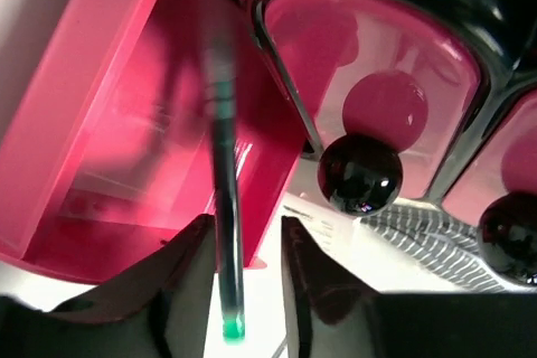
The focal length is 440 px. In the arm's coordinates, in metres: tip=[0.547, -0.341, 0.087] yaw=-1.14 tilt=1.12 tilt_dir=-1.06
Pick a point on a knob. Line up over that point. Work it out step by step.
Knob: pixel (359, 173)
Going straight down, the gripper lands at: (114, 170)
Offset right in the image: about 0.029 m
Offset up in the image: about 0.010 m
Image right, in the arm's axes = (cos(yaw), sin(yaw)) = (cos(-1.14), sin(-1.14)) = (0.418, -0.909)
Image up, in the arm's axes = (-sin(yaw), cos(yaw)) = (0.909, 0.418)
Move = offset right * image right + offset up * image up = 0.029 * (0.418, -0.909) + 0.010 * (0.909, 0.418) = (0.021, -0.022) m
Goal = tip + move = (0.547, -0.341) + (0.021, -0.022) = (0.568, -0.363) m
Distance to move = sqrt(0.021^2 + (-0.022)^2) = 0.030 m
Lined up to begin with (within 0.02 m)? 0.030 >= 0.02, so no
